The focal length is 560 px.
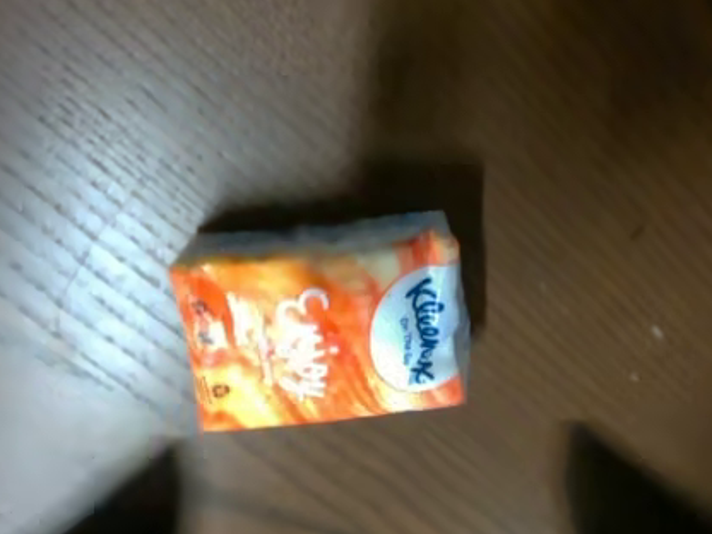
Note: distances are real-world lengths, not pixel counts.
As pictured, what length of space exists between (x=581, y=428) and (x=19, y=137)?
196 mm

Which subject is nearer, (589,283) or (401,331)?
(401,331)

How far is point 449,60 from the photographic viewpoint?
142 mm

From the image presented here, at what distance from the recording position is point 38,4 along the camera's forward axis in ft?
0.432

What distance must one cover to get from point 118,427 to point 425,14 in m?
0.157

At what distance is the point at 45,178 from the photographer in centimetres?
14.9

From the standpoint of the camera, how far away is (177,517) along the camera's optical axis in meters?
0.086

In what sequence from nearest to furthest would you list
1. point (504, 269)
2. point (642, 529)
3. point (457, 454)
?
point (642, 529) → point (504, 269) → point (457, 454)

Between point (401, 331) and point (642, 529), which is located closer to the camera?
point (642, 529)

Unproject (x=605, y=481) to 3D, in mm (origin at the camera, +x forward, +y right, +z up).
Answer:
(74, 34, -29)

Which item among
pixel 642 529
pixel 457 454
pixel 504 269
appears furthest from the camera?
pixel 457 454

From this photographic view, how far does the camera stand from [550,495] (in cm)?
20.6

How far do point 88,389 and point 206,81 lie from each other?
4.11 inches

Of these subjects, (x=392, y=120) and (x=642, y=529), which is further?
(x=392, y=120)

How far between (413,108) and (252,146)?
0.044 metres

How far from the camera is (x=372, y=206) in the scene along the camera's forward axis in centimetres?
15.7

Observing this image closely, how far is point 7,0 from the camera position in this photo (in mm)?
131

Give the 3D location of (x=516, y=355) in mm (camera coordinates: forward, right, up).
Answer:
(180, 52, -29)

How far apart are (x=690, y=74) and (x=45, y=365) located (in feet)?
0.671

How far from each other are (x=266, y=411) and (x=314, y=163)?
6.8cm

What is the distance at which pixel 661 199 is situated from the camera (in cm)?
16.0

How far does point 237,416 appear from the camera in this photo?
14.9cm

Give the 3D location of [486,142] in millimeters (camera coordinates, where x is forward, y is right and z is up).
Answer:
(151, 36, 34)
